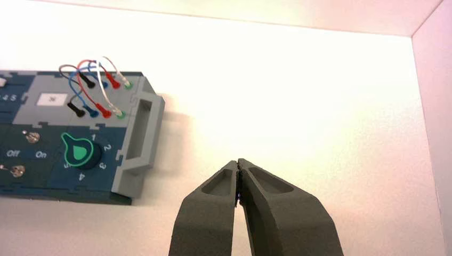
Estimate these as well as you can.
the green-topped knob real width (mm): 50
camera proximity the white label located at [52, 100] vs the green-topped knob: green-topped knob
